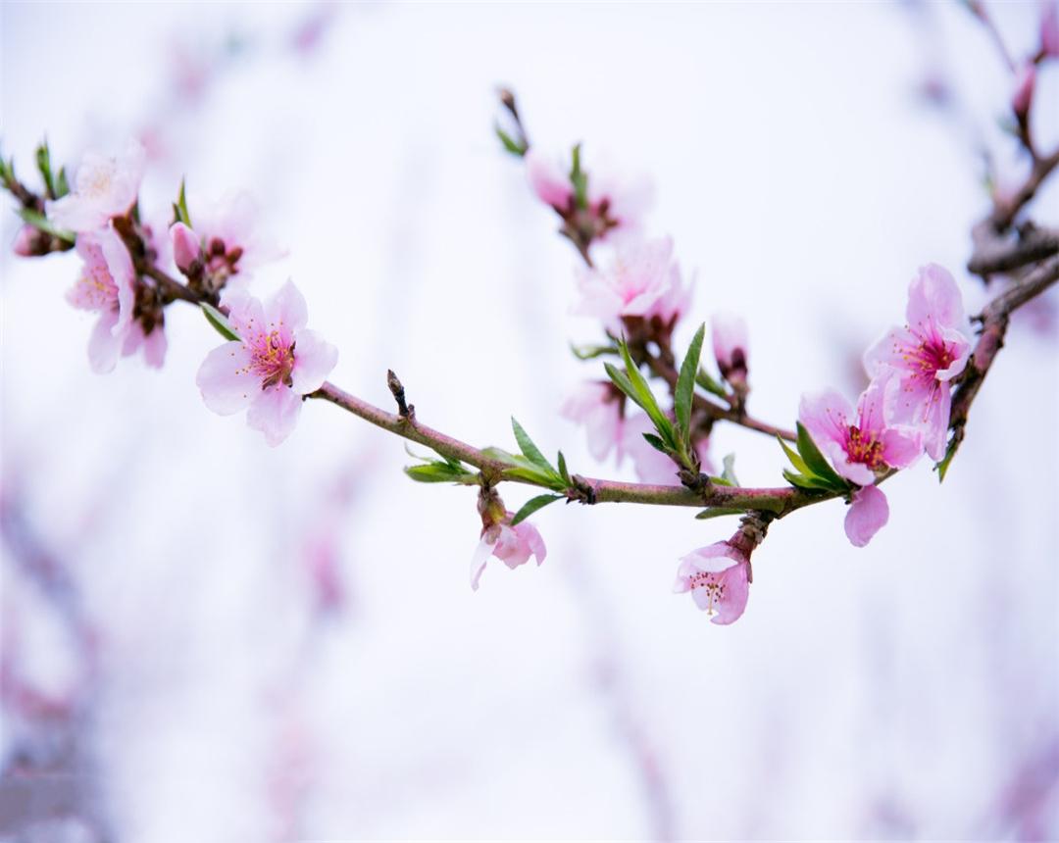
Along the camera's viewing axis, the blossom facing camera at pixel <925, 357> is 0.233m out.
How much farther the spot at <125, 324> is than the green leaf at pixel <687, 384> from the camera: 0.037m.
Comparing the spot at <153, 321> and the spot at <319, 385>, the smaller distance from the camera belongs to the spot at <319, 385>.
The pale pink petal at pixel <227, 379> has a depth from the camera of 0.238m.
